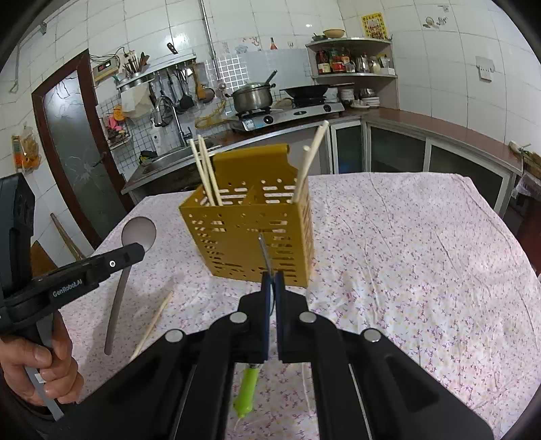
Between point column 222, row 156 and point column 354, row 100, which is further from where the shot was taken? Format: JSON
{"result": "point column 354, row 100"}

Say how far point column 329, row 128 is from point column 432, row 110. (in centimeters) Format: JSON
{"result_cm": 93.2}

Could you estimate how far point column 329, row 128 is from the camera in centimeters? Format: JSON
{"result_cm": 116.4}

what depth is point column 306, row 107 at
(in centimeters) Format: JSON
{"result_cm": 113.1}

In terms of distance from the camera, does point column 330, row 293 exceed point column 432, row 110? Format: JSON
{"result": false}

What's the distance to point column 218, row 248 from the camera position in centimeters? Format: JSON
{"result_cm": 27.1}

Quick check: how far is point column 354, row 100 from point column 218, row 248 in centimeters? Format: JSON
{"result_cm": 182.2}

